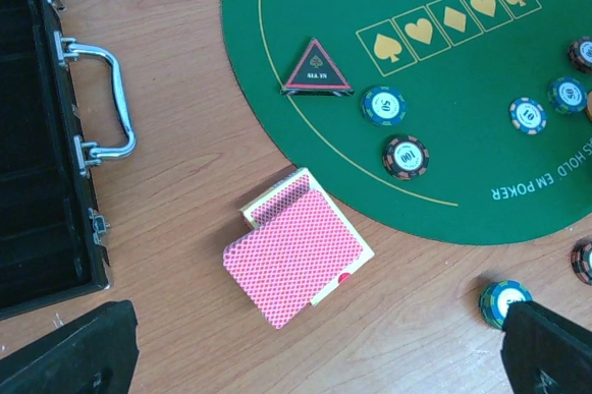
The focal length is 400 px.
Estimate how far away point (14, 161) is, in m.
0.299
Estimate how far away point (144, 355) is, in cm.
29.3
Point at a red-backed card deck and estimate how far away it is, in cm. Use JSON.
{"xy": [285, 262], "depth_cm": 29.6}
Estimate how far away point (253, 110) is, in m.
0.358
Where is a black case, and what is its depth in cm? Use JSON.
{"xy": [50, 227], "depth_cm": 28.4}
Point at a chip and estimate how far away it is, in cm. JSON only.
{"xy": [528, 114], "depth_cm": 40.3}
